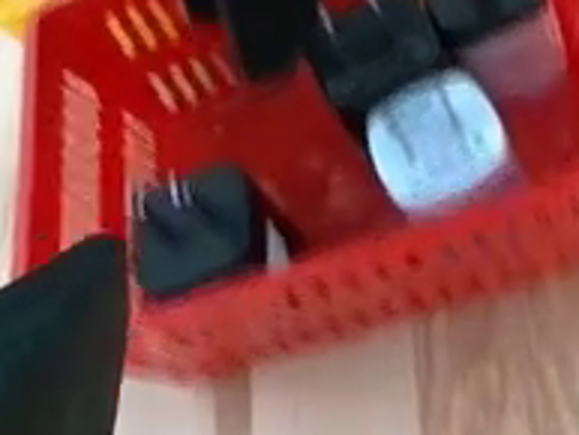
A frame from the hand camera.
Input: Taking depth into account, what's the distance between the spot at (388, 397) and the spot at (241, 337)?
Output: approx. 38 mm
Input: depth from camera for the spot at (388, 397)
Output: approx. 241 mm
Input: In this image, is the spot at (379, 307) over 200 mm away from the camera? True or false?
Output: true
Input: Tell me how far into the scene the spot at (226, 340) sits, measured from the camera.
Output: approx. 236 mm
